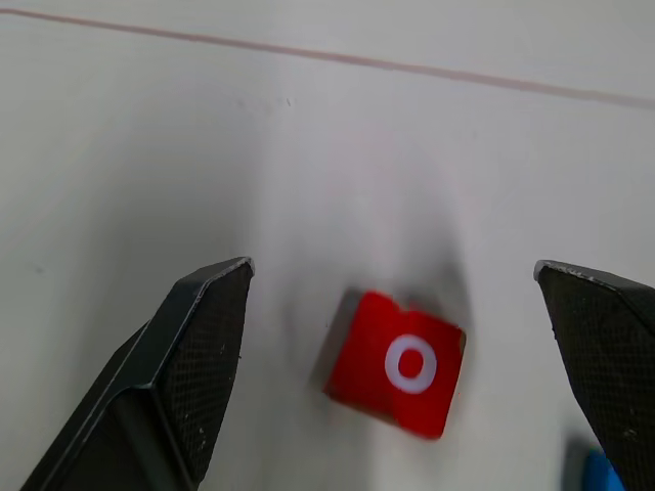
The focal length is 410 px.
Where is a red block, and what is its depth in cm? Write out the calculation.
Location: (396, 368)
Opposite edges: (345, 342), (454, 387)
Span in the image = sqrt((454 - 345)^2 + (387 - 342)^2) = 118 px
True span ≈ 3.3 cm
Distance = focal length * true span / span in the image = 410 * 3.3 / 118 = 11.5 cm
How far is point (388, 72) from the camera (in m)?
0.170
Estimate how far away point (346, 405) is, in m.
0.108
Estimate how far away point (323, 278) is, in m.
0.123
